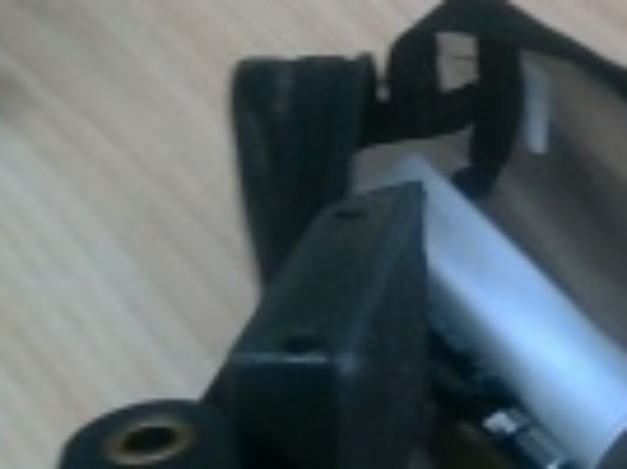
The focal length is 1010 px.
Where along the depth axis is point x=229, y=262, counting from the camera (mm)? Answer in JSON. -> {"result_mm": 258}
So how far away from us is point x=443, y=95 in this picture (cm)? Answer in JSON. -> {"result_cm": 23.1}
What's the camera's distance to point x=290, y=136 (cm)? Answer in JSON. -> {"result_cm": 19.6}
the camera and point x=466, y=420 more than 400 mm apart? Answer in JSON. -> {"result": false}
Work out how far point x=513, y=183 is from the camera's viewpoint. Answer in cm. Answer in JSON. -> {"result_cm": 24.0}
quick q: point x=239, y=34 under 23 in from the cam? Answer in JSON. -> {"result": true}
